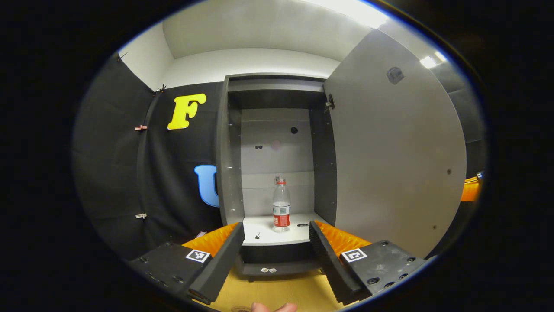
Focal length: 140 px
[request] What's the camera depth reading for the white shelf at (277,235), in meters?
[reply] 0.409
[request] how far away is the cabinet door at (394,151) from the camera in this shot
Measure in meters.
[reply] 0.187
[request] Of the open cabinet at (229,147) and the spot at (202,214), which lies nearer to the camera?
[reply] open cabinet at (229,147)
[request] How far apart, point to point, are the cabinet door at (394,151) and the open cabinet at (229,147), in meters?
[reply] 0.467
